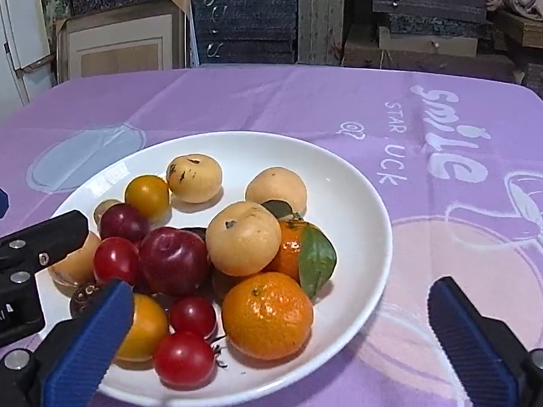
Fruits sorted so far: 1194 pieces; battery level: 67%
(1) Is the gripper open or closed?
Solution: Open
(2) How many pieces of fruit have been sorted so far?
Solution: 1194 pieces
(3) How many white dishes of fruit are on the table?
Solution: There is one white dish of fruit.
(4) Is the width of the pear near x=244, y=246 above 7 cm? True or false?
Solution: false
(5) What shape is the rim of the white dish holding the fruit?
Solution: Round
